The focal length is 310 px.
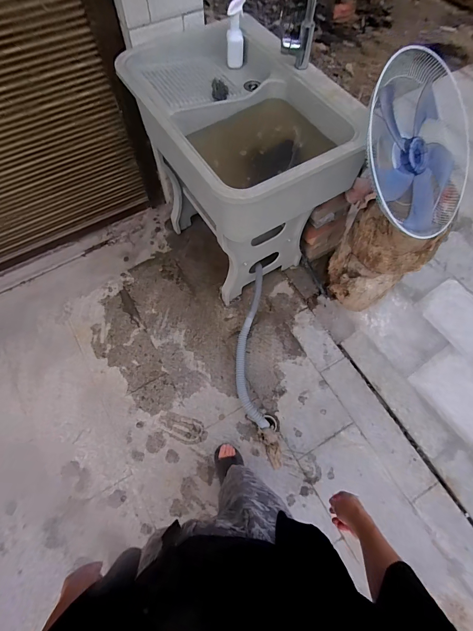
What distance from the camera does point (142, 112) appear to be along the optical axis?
3.562 ft

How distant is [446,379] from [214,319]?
1094mm

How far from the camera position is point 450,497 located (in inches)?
46.35

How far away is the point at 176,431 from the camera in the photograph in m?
1.272

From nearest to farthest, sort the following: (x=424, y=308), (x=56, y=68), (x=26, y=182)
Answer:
(x=56, y=68), (x=26, y=182), (x=424, y=308)

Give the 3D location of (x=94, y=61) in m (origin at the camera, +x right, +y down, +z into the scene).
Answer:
(-0.474, -0.848, 1.035)

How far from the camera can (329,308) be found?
1480 mm

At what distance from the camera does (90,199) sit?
1.494m

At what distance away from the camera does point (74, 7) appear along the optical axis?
2.994ft

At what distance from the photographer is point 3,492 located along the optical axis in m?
1.155

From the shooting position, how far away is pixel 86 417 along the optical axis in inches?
50.10

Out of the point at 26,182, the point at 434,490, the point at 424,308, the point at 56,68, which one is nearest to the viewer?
the point at 56,68

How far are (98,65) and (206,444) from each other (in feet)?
4.672

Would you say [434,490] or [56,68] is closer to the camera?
[56,68]

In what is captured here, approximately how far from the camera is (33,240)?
1.489 m

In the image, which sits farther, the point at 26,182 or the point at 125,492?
the point at 26,182

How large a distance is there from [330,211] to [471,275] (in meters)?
0.902

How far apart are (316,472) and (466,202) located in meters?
1.587

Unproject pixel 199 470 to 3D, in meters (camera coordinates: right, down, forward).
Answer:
(-0.144, 0.609, 1.221)

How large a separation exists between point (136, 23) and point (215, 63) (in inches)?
10.90

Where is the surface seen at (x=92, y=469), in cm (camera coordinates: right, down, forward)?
(-55.7, 59.6, 119.8)

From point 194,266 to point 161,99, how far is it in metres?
0.798

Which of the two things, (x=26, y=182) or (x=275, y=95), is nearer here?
(x=275, y=95)
